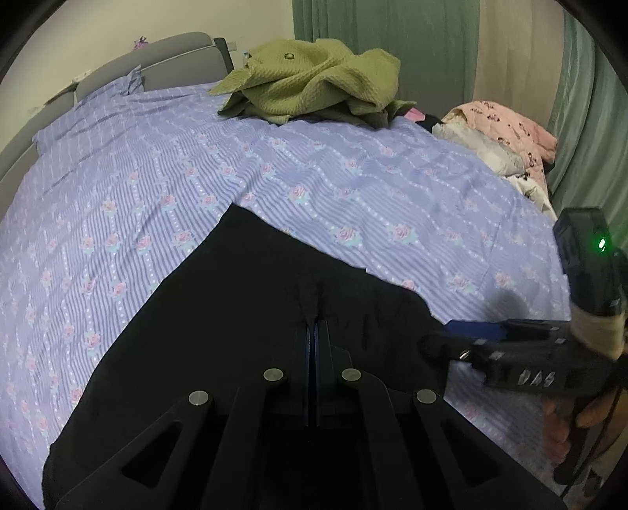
What's the depth of the bed sheet at x=353, y=184 in this frame?
(a) 30 cm (b) 57 cm (c) 16 cm
a
Depth estimate for the crumpled green garment at x=314, y=86, please.
(a) 21 cm (b) 37 cm
b
Camera-to-surface at x=311, y=107 range?
(a) 42 cm (b) 78 cm
a
Along the optical axis, what's the offset from the surface at x=418, y=228 to the surface at x=333, y=89?
(a) 6 cm (b) 12 cm
b
What's the distance from my viewpoint to the surface at x=201, y=215?
(a) 81 cm (b) 56 cm (c) 27 cm (d) 39 cm
c
